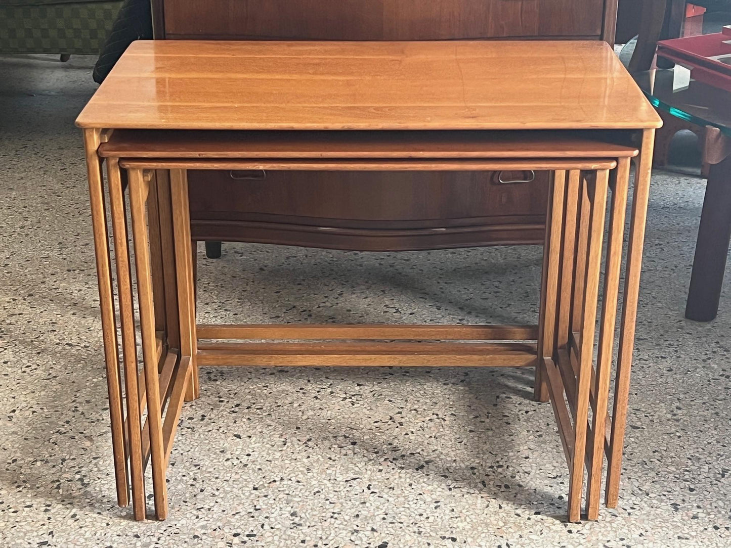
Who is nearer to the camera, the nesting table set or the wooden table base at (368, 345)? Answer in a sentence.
The nearer one is the nesting table set.
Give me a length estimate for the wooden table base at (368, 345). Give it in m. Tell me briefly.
Around 0.63m, longest side.
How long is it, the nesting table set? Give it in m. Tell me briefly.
Best guess, 0.59m.
